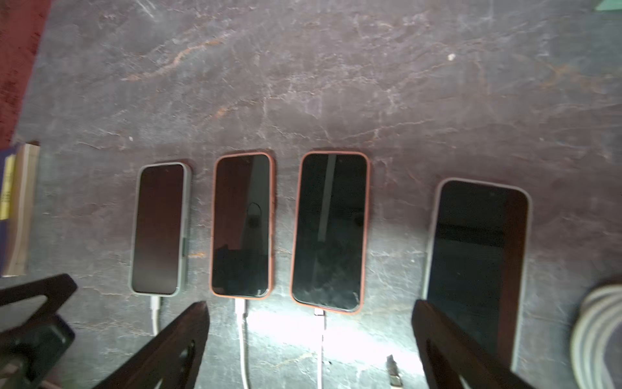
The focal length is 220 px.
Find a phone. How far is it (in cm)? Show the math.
Position in the image: (333, 179)
Endpoints: (294, 228), (366, 233)
Size in the image = √((366 − 294)² + (233 − 228)²) = 72 px
Actual size ≈ 7.5 cm
Distance from the camera = focal length × actual size / size in the image = 220 × 7.5 / 72 = 22.9 cm
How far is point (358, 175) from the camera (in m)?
0.228
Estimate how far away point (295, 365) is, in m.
0.222
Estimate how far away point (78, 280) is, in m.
0.300
